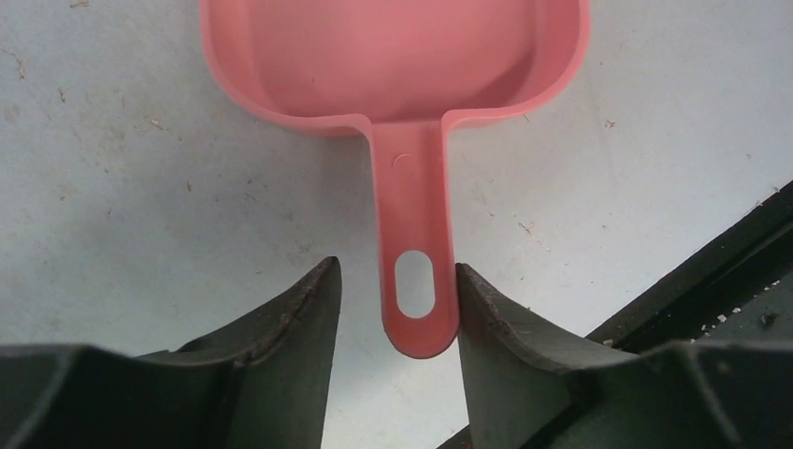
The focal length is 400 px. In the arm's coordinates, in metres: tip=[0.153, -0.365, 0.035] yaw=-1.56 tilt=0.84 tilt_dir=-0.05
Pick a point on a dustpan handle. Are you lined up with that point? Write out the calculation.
Dustpan handle: at (416, 234)
Spot straight below the gripper: (394, 273)
Error right in the image ≈ 0.006 m
Error up in the image ≈ 0.016 m
Image right, in the arm's axes = (cos(yaw), sin(yaw)) = (cos(-1.56), sin(-1.56)) = (0.011, -1.000)
Image up, in the arm's axes = (-sin(yaw), cos(yaw)) = (1.000, 0.011)
Move = error right × image right + error up × image up = 0.006 × (0.011, -1.000) + 0.016 × (1.000, 0.011) = (0.016, -0.006) m
New position = tip + move = (0.153, -0.365) + (0.016, -0.006) = (0.169, -0.371) m
Distance to move = √(0.016² + (-0.006)²) = 0.017 m
Lined up (within 0.02 m)? 0.017 < 0.02, so yes
